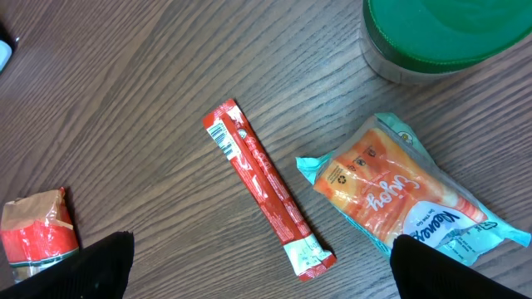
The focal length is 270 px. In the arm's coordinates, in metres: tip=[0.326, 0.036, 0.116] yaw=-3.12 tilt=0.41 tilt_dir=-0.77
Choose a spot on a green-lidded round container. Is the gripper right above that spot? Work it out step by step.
Green-lidded round container: at (429, 37)
Where the gripper would land: (306, 177)
Error right in the image ≈ 0.056 m
Error up in the image ≈ 0.077 m
Image right, in the arm's axes = (cos(yaw), sin(yaw)) = (cos(-3.12), sin(-3.12)) = (-1.000, -0.022)
Image up, in the arm's axes = (-sin(yaw), cos(yaw)) = (0.022, -1.000)
Move = error right * image right + error up * image up = 0.056 * (-1.000, -0.022) + 0.077 * (0.022, -1.000) = (-0.054, -0.078) m
Goal = tip + move = (0.326, 0.036) + (-0.054, -0.078) = (0.272, -0.042) m
Length of the move = sqrt((-0.054)^2 + (-0.078)^2) = 0.095 m
Lined up (within 0.02 m)? 0.095 >= 0.02, so no
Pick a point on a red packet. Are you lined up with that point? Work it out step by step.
Red packet: at (226, 124)
Where the gripper would land: (306, 177)
Error right in the image ≈ -0.067 m
Error up in the image ≈ 0.036 m
Image right, in the arm's axes = (cos(yaw), sin(yaw)) = (cos(-3.12), sin(-3.12)) = (-1.000, -0.022)
Image up, in the arm's axes = (-sin(yaw), cos(yaw)) = (0.022, -1.000)
Move = error right * image right + error up * image up = -0.067 * (-1.000, -0.022) + 0.036 * (0.022, -1.000) = (0.068, -0.035) m
Goal = tip + move = (0.326, 0.036) + (0.068, -0.035) = (0.394, 0.001) m
Length of the move = sqrt(0.068^2 + (-0.035)^2) = 0.076 m
Lined up (within 0.02 m)? 0.076 >= 0.02, so no
